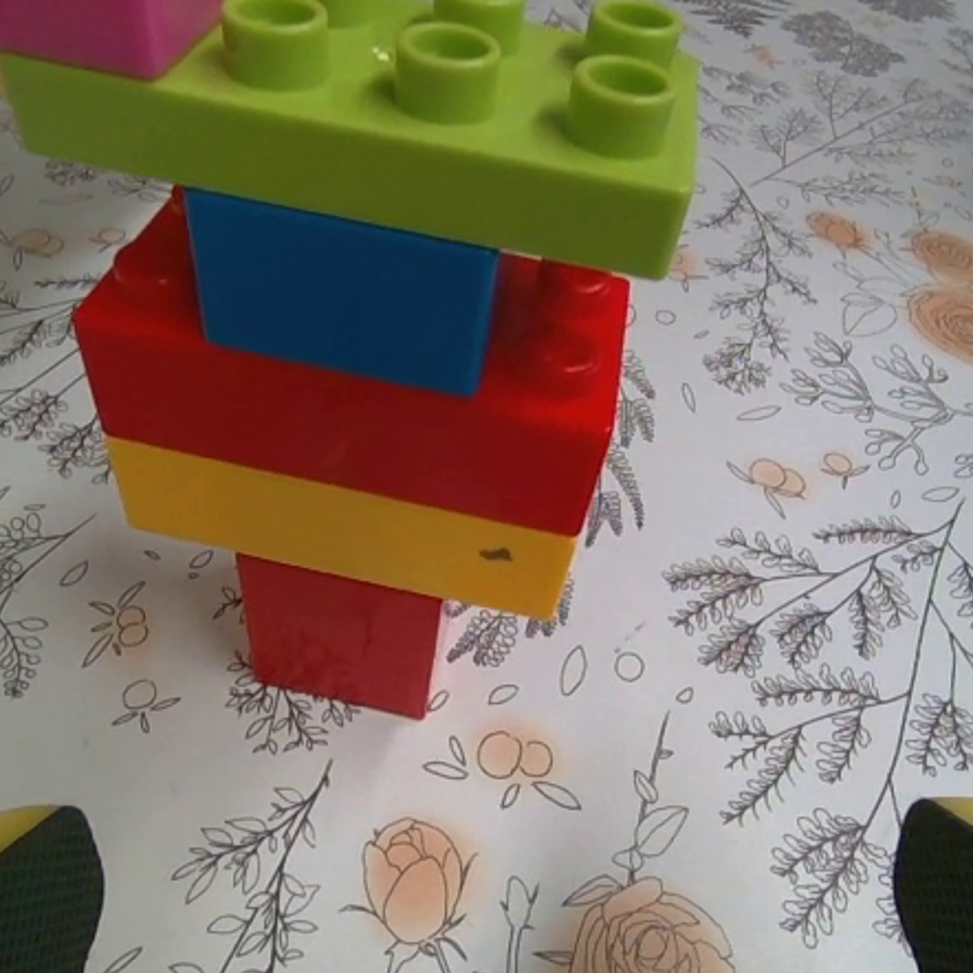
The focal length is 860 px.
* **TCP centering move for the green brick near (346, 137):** 1.3 centimeters left, 7.0 centimeters up
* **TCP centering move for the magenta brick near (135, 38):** 3.0 centimeters left, 7.8 centimeters up
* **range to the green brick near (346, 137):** 7.2 centimeters
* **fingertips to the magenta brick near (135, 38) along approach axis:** 1.0 centimeters
